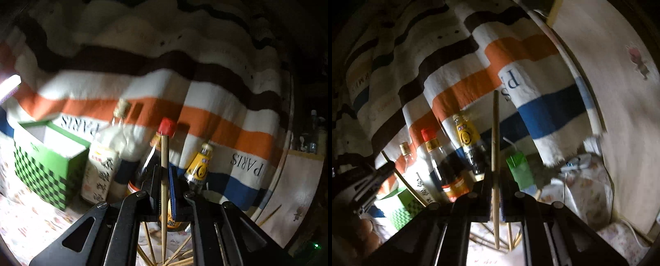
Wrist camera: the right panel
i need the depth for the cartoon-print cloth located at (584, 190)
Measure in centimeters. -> Roughly 23.2 cm from the viewpoint.
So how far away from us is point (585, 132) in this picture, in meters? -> 0.214 m from the camera.
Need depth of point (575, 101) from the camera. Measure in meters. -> Point (575, 101) sits about 0.214 m away.
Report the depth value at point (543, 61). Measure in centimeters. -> Maybe 21.0 cm.
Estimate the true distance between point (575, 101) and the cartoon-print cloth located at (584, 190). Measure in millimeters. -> 214 mm
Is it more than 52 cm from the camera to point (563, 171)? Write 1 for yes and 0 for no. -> 0
